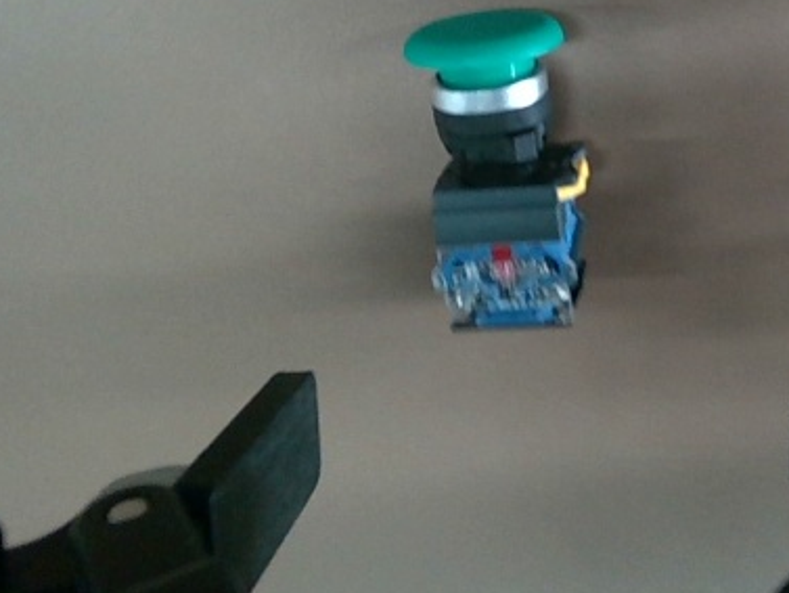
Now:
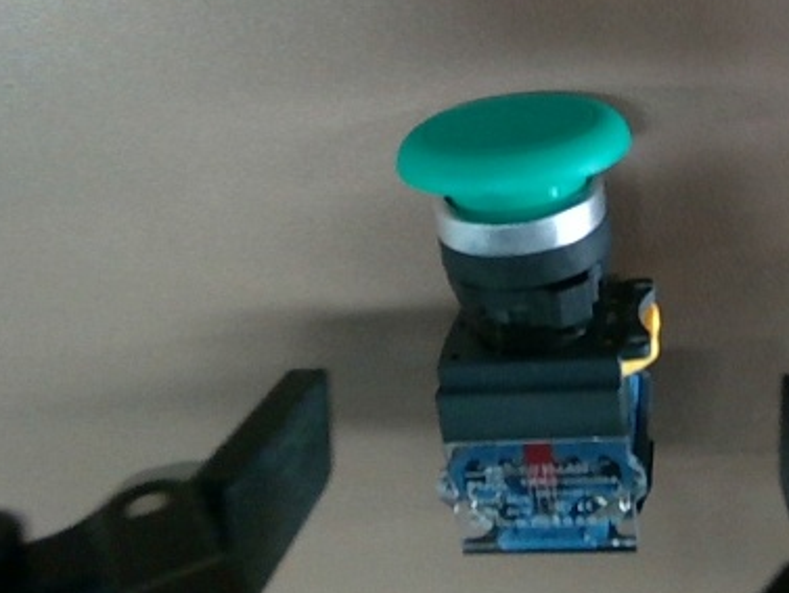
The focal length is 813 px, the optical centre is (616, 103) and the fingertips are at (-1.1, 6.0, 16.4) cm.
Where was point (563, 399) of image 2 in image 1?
[518, 214]
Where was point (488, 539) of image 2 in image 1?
[469, 322]
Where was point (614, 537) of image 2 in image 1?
[556, 316]
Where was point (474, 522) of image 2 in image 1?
[458, 309]
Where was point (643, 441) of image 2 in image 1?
[576, 250]
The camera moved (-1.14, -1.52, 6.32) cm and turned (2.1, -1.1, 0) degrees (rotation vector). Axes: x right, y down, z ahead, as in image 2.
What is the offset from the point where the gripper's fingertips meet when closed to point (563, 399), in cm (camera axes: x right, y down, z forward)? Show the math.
Match in image 1: (518, 214)
Lens distortion: small
Without the rotation = (518, 214) rotated by (-2.1, 1.1, 0) degrees = (533, 244)
Shift in y = 244 - 399 = -155 px
Pixels from centre = 244 - 103 = 141 px
Depth = (focal length * move down - pixels from centre * move ahead) / shift = (813 * (-1.52) - 141 * 6.32) / (-155) = (-1235.76 - 891.12) / (-155) = -2126.88 / (-155) = 13.7 cm
Right of the camera = (x - centre x) * depth / focal length = (563 - 616) * 13.7 / 813 = -0.9 cm
Down from the camera = (y - centre y) * depth / focal length = (399 - 103) * 13.7 / 813 = 5.0 cm
Offset = (right, down, depth) - fingertips = (-0.9, 5.0, 13.7) - (-1.1, 6.0, 16.4) = (0.2, -1.0, -2.7) cm
If I closed now, would that point be between the fingertips? maybe
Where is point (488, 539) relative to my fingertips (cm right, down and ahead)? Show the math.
Match in image 1: (469, 322)
Lens distortion: small
Without the rotation = (469, 322) rotated by (-2.1, 1.1, 0) degrees = (484, 354)
Shift in y = 354 - 539 = -185 px
Pixels from centre = 354 - 103 = 251 px
Depth = (focal length * move down - pixels from centre * move ahead) / shift = (813 * (-1.52) - 251 * 6.32) / (-185) = (-1235.76 - 1586.32) / (-185) = -2822.08 / (-185) = 15.3 cm
Right of the camera = (x - centre x) * depth / focal length = (488 - 616) * 15.3 / 813 = -2.4 cm
Down from the camera = (y - centre y) * depth / focal length = (539 - 103) * 15.3 / 813 = 8.2 cm
Offset = (right, down, depth) - fingertips = (-2.4, 8.2, 15.3) - (-1.1, 6.0, 16.4) = (-1.3, 2.2, -1.1) cm
If I closed now, would that point be between the fingertips? no
